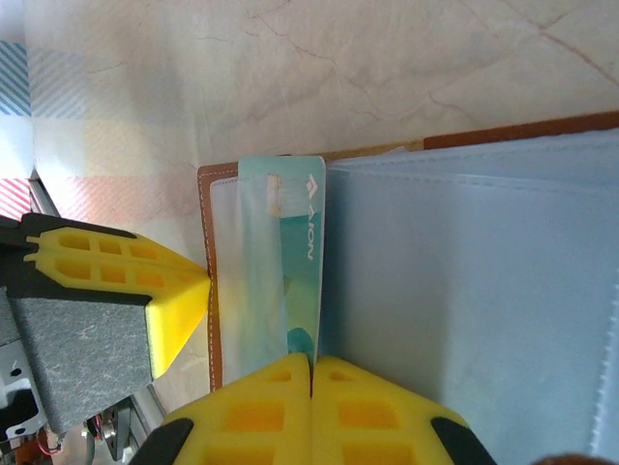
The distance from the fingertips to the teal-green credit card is 5.1 cm.
